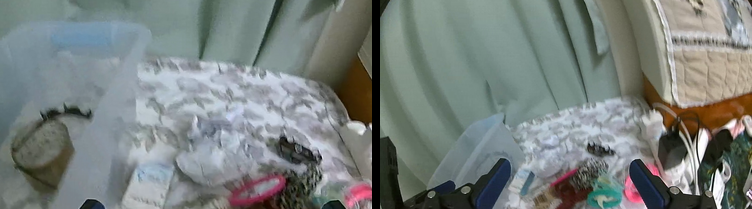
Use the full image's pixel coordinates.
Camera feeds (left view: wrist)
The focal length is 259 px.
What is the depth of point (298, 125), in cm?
44.8
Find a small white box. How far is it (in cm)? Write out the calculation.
Location: (147, 186)
Opposite edges: (127, 182), (166, 195)
Size in the image = √((166 - 127)² + (195 - 182)²) = 41 px
Actual size ≈ 4.8 cm
Depth = focal length × actual size / size in the image = 259 × 4.8 / 41 = 30.3 cm
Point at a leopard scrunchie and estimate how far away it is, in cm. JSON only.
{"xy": [299, 186], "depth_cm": 29.7}
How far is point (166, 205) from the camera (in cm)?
30.5
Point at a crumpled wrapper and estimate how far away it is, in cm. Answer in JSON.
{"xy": [212, 150], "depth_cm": 31.1}
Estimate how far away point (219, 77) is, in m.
0.517
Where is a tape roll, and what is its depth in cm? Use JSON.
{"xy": [44, 150], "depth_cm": 26.4}
